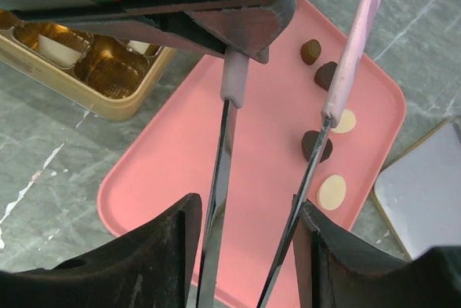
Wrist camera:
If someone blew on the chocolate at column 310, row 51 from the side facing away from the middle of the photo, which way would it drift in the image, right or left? left
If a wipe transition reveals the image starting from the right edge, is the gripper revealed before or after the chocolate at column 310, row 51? after
